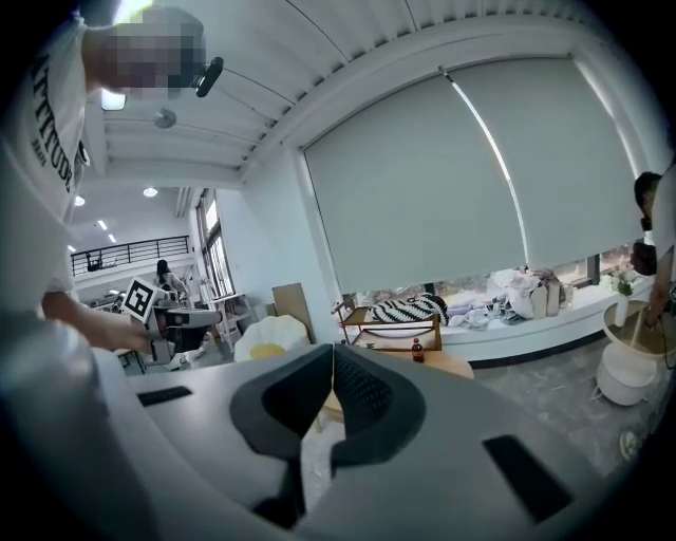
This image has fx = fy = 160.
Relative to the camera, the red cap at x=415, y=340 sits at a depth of seventy-seven centimetres.
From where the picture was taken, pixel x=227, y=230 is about two hundred sixty-six centimetres away.
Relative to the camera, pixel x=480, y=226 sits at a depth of ninety-two centimetres.
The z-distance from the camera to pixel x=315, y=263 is one hundred fifty-eight centimetres.
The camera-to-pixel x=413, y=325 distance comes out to one hundred twenty-two centimetres.
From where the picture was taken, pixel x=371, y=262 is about one hundred forty-seven centimetres away.
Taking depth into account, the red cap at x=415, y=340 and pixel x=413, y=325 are fifty-one centimetres apart.
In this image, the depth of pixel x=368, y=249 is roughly one hundred forty-six centimetres.
